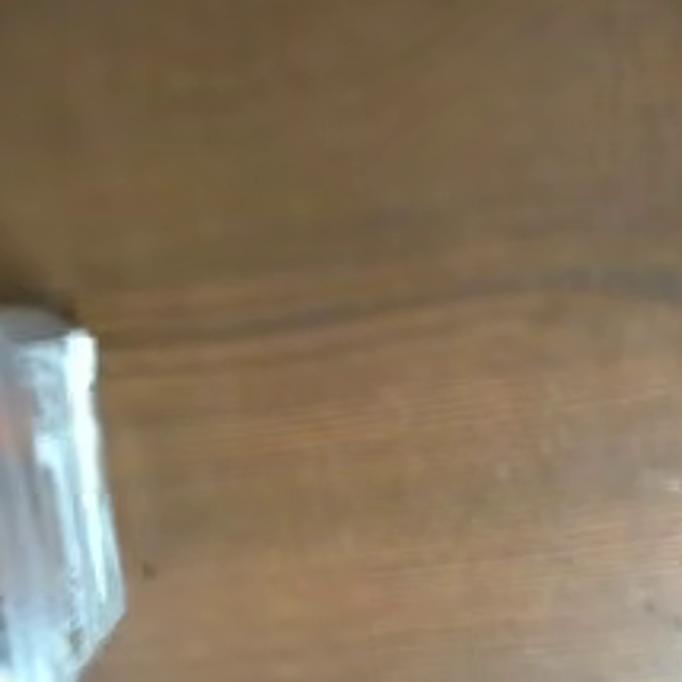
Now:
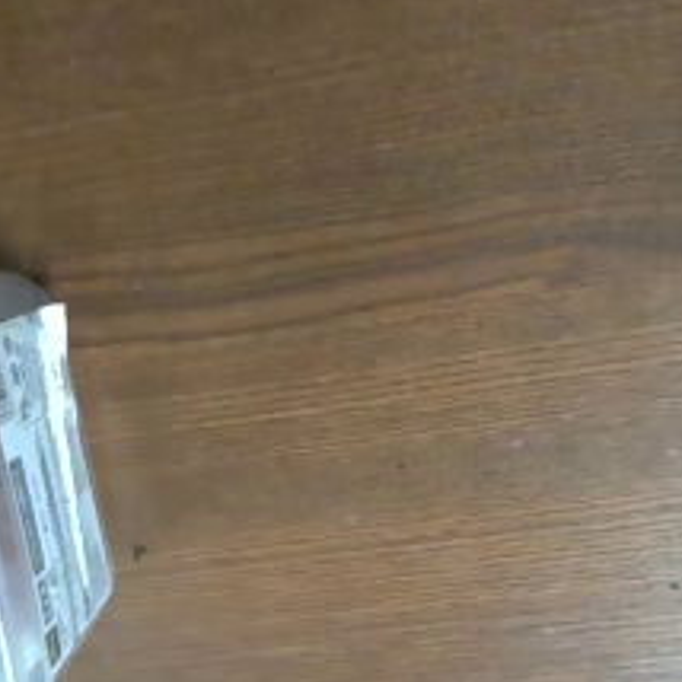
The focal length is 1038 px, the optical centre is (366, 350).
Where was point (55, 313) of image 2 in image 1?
[83, 343]
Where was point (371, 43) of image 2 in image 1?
[373, 107]
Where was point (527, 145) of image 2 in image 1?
[512, 198]
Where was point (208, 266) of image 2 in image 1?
[222, 305]
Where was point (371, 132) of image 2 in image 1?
[372, 185]
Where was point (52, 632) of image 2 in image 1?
[75, 633]
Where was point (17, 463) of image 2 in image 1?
[51, 474]
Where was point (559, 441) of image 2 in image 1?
[541, 469]
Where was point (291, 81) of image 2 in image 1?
[301, 139]
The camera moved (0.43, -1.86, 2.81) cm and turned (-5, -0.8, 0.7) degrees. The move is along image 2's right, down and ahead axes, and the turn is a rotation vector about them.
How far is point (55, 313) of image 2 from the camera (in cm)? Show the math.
Same point in image 1: (83, 343)
Lens distortion: small
Corrected for the turn = (83, 343) rotated by (5, 0.8, -0.7) degrees = (97, 256)
Disparity in y = 256 - 313 = -57 px
Pixels from centre = 256 - 350 = -94 px
Depth = (focal length × move down - pixels from centre × move ahead) / disparity = (1038 × (-1.86) - (-94) × 2.81) / (-57) = (-1930.68 - (-264.14)) / (-57) = -1666.54 / (-57) = 29.2 cm
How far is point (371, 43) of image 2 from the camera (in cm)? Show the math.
Same point in image 1: (373, 107)
Lens distortion: small
Corrected for the turn = (373, 107) rotated by (5, 0.8, -0.7) degrees = (384, 9)
Disparity in y = 9 - 43 = -34 px
Pixels from centre = 9 - 350 = -341 px
Depth = (focal length × move down - pixels from centre × move ahead) / disparity = (1038 × (-1.86) - (-341) × 2.81) / (-34) = (-1930.68 - (-958.21)) / (-34) = -972.47 / (-34) = 28.6 cm
